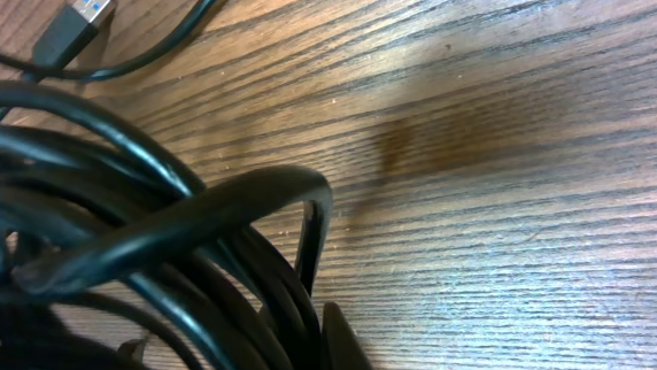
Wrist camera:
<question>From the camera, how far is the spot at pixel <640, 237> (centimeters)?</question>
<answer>10.7 centimeters.</answer>
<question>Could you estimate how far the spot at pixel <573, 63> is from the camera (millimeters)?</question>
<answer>102 millimeters.</answer>
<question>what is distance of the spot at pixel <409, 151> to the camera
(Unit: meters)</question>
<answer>0.124 meters.</answer>
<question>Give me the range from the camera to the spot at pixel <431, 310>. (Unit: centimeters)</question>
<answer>13.7 centimeters.</answer>
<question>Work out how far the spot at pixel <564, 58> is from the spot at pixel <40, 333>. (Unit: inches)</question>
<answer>6.0 inches.</answer>
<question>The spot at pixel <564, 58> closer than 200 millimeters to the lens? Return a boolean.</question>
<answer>True</answer>
